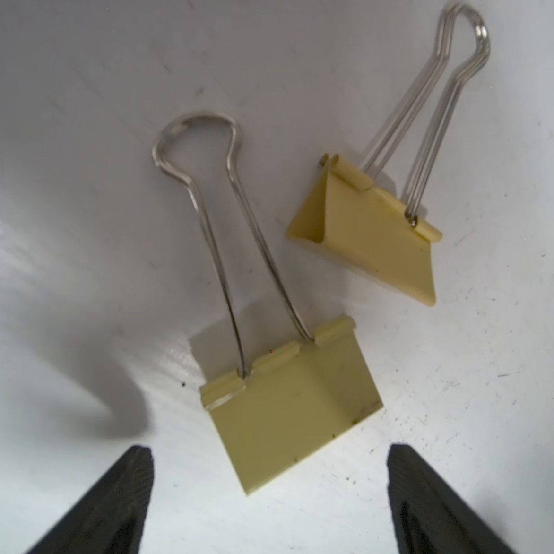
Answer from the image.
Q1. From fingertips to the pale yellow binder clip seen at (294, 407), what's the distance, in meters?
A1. About 0.015 meters.

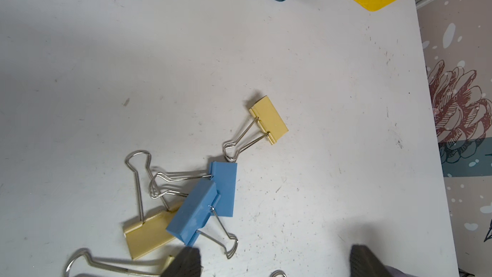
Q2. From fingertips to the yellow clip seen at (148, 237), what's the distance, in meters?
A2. About 0.157 meters.

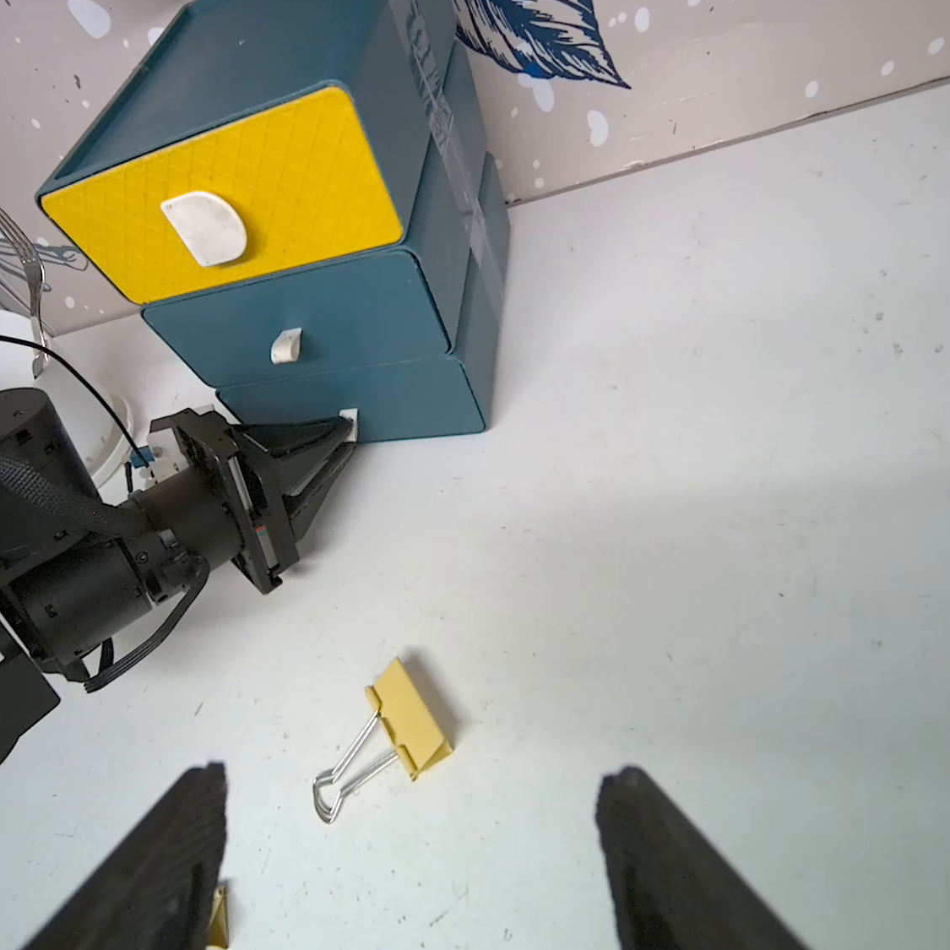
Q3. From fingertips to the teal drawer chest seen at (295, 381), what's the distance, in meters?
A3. About 0.311 meters.

